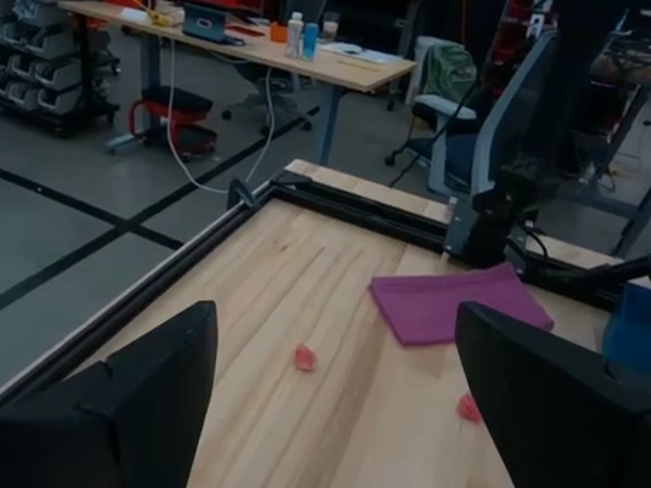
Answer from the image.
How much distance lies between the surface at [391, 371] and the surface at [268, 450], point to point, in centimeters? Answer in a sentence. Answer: The surface at [268, 450] lies at a distance from the surface at [391, 371] of about 17.2 centimeters.
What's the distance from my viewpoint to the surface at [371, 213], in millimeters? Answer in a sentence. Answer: The surface at [371, 213] lies at roughly 810 millimeters from the camera.
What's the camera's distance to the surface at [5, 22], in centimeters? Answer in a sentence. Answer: The depth of the surface at [5, 22] is 254.4 centimeters.
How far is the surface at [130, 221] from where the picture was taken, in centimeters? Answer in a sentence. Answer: The range from the camera to the surface at [130, 221] is 216.6 centimeters.
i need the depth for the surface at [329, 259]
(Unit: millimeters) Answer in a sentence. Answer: The camera is separated from the surface at [329, 259] by 694 millimeters.
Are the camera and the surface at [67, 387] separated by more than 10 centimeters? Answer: No
